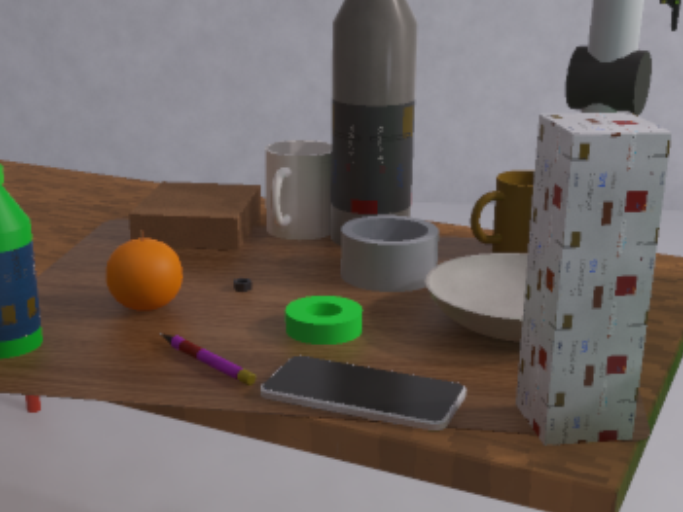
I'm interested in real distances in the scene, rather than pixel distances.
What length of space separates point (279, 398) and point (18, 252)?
0.245 metres

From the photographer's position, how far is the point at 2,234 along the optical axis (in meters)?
0.820

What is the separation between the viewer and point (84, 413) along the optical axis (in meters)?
2.059

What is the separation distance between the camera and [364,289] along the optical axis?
1010 mm

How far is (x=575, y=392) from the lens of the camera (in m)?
0.711

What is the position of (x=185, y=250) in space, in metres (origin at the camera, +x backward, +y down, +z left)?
(-1.117, -0.006, 0.167)

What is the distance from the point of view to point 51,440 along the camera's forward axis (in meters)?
1.953

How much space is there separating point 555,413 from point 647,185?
16.6 centimetres

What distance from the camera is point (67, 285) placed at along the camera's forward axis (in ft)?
3.322

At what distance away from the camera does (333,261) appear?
1.086 meters

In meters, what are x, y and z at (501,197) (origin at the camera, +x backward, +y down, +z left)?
(-1.081, -0.060, -0.164)

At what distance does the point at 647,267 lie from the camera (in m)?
0.689

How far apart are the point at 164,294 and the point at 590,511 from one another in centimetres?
42.9
